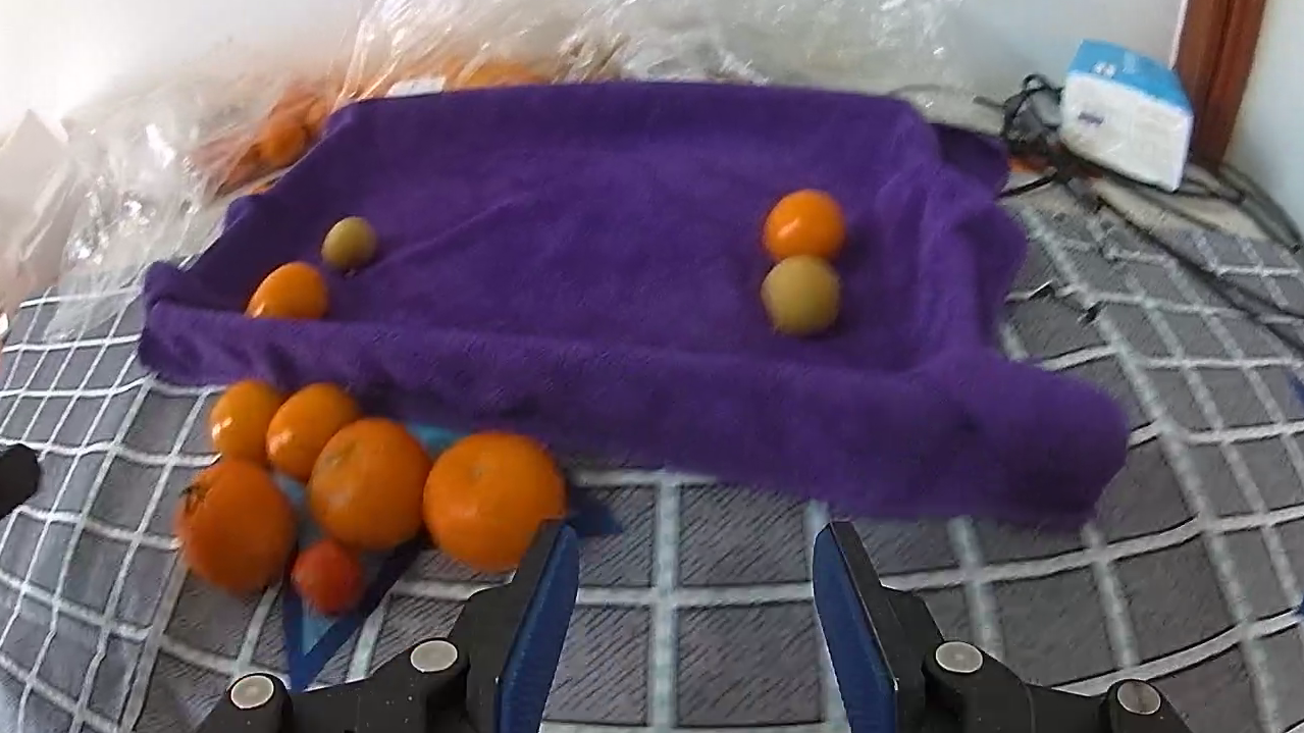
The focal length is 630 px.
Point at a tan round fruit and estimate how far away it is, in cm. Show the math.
Position in the image: (804, 288)
Endpoints: (801, 255), (801, 335)
Size in pixels = 335 - 255 = 80 px
True size ~ 2.8 cm
Depth = focal length * true size / size in pixels = 630 * 2.8 / 80 = 22.1 cm
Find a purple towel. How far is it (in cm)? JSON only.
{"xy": [561, 283], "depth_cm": 24.5}
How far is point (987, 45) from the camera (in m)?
0.416
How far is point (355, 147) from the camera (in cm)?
31.6
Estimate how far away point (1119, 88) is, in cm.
29.0
